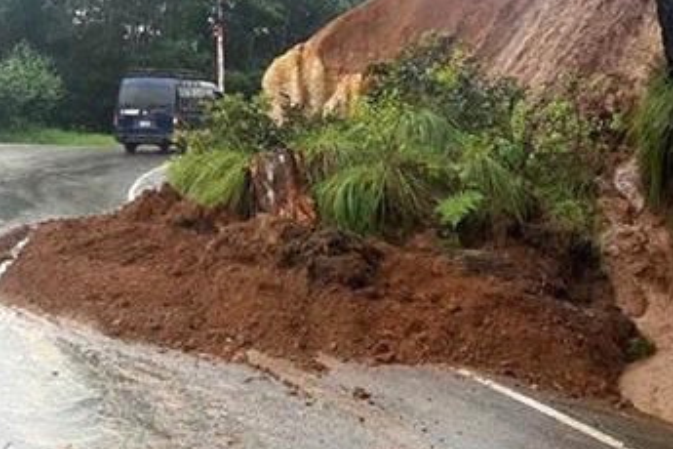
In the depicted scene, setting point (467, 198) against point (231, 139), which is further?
point (231, 139)

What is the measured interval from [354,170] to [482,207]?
1.32m

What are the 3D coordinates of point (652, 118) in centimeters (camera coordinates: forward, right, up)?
(1150, 295, 100)

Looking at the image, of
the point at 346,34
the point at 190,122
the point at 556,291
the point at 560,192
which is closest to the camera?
the point at 556,291

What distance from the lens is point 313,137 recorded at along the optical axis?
13.6 metres

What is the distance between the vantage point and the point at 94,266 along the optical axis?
11.0m

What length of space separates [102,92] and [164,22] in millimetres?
3704

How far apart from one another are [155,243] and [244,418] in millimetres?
4799

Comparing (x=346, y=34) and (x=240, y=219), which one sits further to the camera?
(x=346, y=34)

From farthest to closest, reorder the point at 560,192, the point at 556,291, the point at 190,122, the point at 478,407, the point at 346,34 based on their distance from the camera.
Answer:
the point at 190,122, the point at 346,34, the point at 560,192, the point at 556,291, the point at 478,407

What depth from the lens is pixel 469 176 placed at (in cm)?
1155

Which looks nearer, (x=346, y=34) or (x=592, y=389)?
(x=592, y=389)

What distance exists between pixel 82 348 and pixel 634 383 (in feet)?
13.4

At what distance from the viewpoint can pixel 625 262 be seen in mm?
10970

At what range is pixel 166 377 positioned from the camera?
8.01 metres

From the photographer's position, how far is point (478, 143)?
12577 mm

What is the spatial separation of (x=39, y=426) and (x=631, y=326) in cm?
529

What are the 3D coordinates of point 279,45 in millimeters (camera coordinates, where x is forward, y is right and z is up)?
(50511, -2389, 7527)

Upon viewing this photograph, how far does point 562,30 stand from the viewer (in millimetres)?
16939

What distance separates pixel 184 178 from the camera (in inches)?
544

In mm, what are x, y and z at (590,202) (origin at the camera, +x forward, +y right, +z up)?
(12013, 2476, 226)

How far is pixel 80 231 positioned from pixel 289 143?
8.47ft

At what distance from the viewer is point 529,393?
27.9 ft
